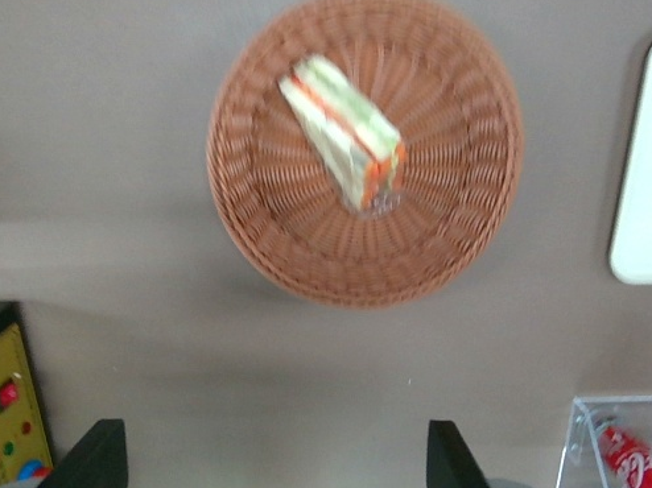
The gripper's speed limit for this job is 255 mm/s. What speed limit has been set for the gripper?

The gripper's speed limit is 255 mm/s.

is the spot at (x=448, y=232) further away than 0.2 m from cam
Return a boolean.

true

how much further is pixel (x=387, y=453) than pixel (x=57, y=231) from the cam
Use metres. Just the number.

0.090

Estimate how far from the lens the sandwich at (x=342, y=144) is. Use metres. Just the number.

0.420

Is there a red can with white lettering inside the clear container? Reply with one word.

Yes

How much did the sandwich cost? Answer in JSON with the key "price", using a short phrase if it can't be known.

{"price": "can't tell from the photo"}

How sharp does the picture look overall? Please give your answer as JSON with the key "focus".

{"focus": "slightly soft"}

